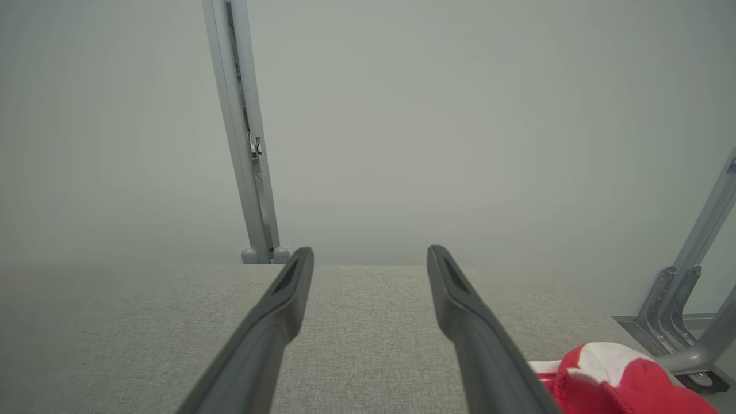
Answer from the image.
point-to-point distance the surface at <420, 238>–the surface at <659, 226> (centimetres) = 55.0
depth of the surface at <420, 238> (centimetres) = 67.9
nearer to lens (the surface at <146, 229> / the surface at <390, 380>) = surface at <390, 380>
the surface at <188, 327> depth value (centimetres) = 28.1
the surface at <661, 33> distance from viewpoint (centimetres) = 47.0
